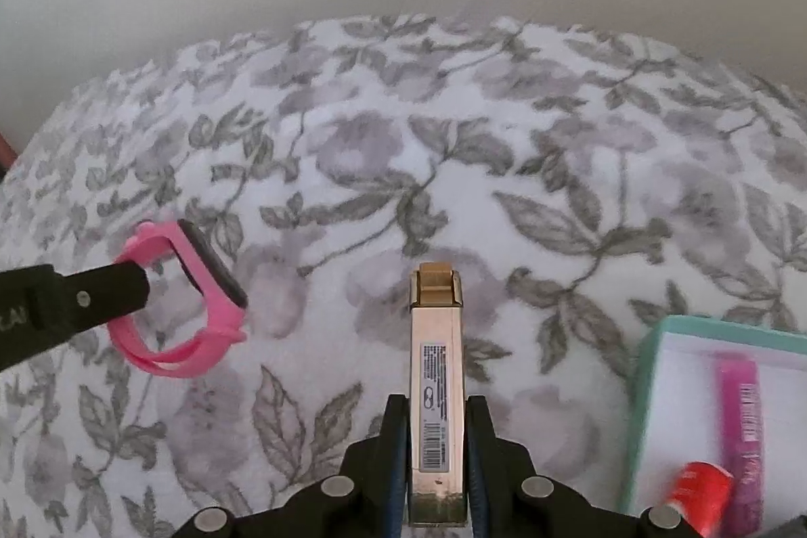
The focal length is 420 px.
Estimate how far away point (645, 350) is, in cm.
16.2
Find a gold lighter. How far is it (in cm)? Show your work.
Location: (437, 390)
Opposite edges: (410, 394), (464, 394)
Apparent size = 464 - 410 = 54 px
Real size ≈ 1.4 cm
Distance from the camera = focal length * real size / apparent size = 420 * 1.4 / 54 = 10.9 cm
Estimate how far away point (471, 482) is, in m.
0.09
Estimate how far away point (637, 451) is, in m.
0.13
